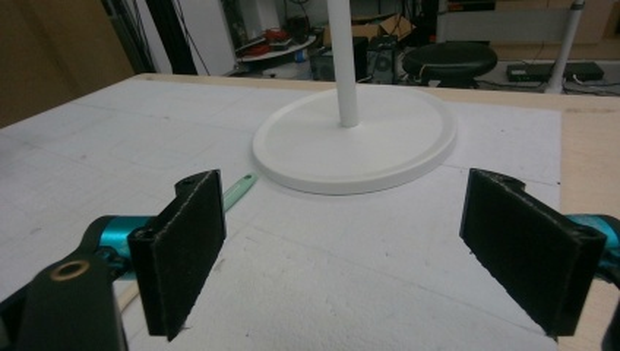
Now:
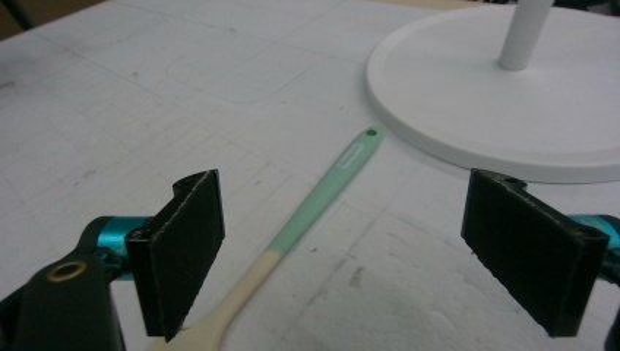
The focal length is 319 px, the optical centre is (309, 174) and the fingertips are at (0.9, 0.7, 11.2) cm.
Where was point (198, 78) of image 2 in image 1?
[133, 154]
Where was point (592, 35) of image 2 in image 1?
[397, 100]
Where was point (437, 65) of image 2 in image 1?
[302, 128]
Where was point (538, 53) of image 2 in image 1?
[365, 115]
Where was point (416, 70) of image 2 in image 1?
[285, 134]
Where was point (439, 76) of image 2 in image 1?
[300, 136]
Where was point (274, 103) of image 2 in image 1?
[187, 166]
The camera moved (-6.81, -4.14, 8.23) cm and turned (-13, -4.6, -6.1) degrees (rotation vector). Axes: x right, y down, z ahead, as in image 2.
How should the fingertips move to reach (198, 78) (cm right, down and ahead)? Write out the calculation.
Same point in image 1: (133, 154)
Lens distortion: small
Corrected for the turn = (133, 154) rotated by (13, 4.6, 6.1) degrees = (165, 64)
Parallax in x = 165 - 198 = -33 px
Pixels from centre = 165 - 309 = -144 px
Depth = (focal length · move right - pixels from centre · move ahead) / parallax = (319 · (-6.81) - (-144) · 8.23) / (-33) = (-2172.39 - (-1185.12)) / (-33) = -987.27 / (-33) = 29.9 cm
Right of the camera ≈ -10.5 cm
Down from the camera ≈ -9.2 cm
From the fingertips = (right, down, depth) - fingertips = (-10.5, -9.2, 29.9) - (0.9, 0.7, 11.2) = (-11.4, -9.9, 18.7) cm
Between the fingers? no
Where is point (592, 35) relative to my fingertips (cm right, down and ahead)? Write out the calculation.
Same point in image 1: (397, 100)
Lens distortion: small
Corrected for the turn = (397, 100) rotated by (13, 4.6, 6.1) degrees = (446, 27)
Parallax in x = 446 - 592 = -146 px
Pixels from centre = 446 - 309 = 137 px
Depth = (focal length · move right - pixels from centre · move ahead) / parallax = (319 · (-6.81) - 137 · 8.23) / (-146) = (-2172.39 - 1127.51) / (-146) = -3299.9 / (-146) = 22.6 cm
Right of the camera ≈ 20.2 cm
Down from the camera ≈ -9.9 cm
From the fingertips = (right, down, depth) - fingertips = (20.2, -9.9, 22.6) - (0.9, 0.7, 11.2) = (19.3, -10.6, 11.4) cm
Between the fingers? no
